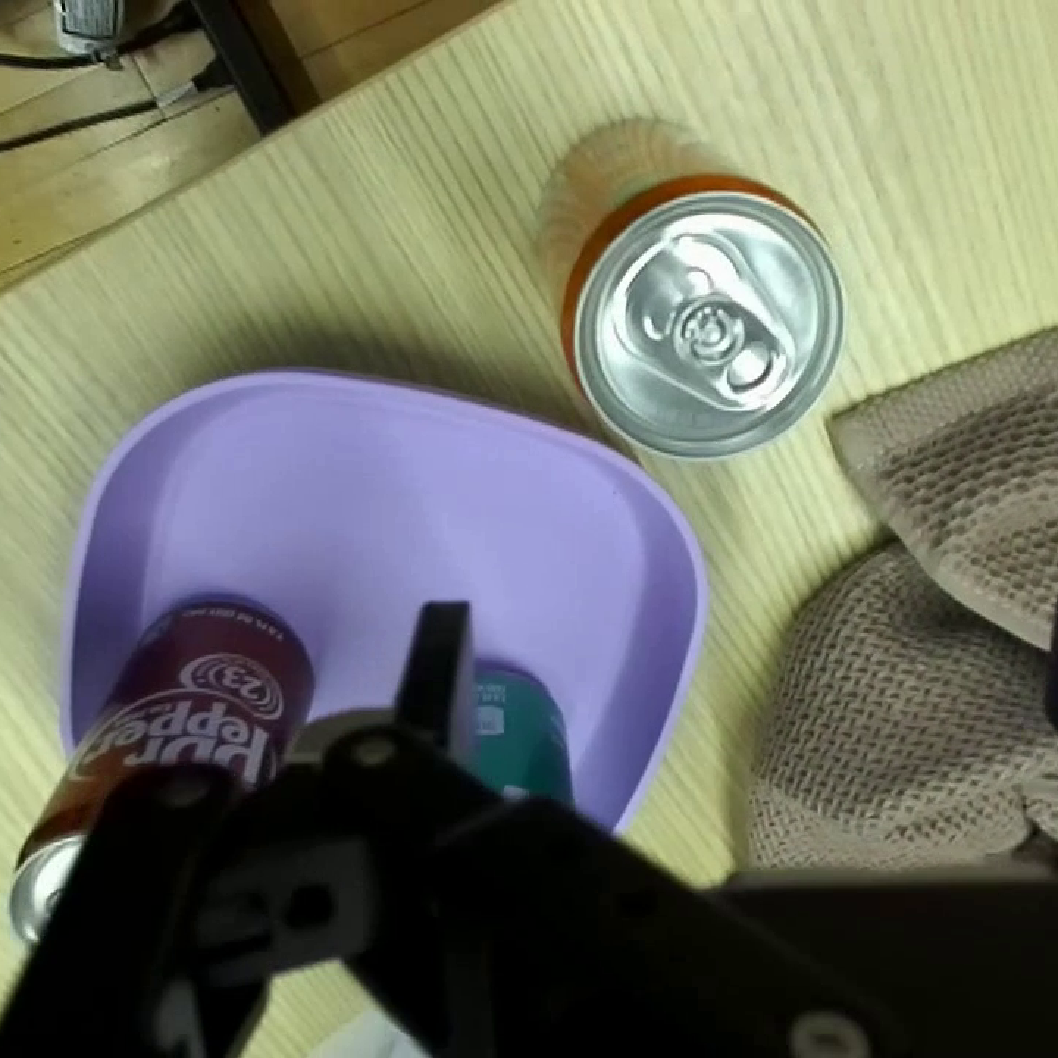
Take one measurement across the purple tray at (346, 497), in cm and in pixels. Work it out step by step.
Real size ≈ 18.2 cm
Opposite edges: (77, 544), (701, 632)
Size in pixels = √((701 − 77)² + (632 − 544)²) = 630 px
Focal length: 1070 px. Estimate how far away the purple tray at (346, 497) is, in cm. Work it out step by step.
Depth = focal length × real size ÷ size in pixels = 1070 × 18.2 ÷ 630 = 30.9 cm
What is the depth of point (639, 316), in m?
0.21
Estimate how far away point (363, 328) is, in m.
0.31
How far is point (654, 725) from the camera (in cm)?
34.6
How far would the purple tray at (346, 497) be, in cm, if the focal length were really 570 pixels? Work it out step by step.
Depth = focal length × real size ÷ size in pixels = 570 × 18.2 ÷ 630 = 16.5 cm
